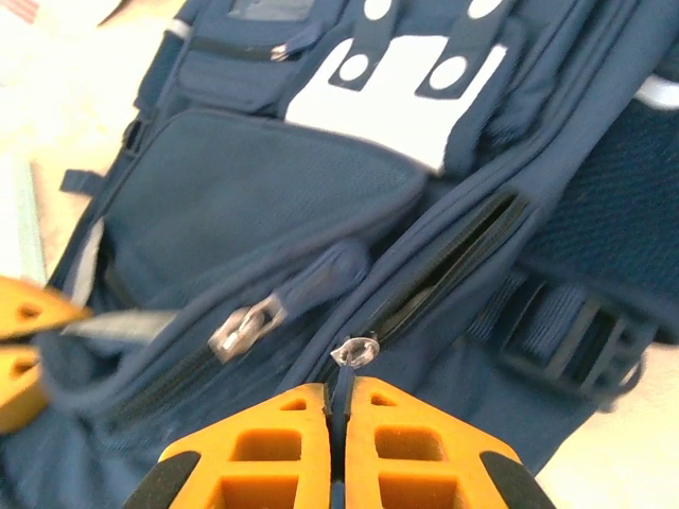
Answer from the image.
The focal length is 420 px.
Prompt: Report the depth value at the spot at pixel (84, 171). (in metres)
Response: 0.424 metres.

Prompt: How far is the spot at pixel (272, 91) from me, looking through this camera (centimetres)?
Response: 22.7 centimetres.

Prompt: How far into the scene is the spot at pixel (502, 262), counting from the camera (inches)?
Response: 5.4 inches.

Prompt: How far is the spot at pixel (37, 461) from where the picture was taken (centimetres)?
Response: 12.0 centimetres.

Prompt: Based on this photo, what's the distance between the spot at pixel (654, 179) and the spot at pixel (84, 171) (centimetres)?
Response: 47.2 centimetres.

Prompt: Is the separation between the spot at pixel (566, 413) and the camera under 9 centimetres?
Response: No.

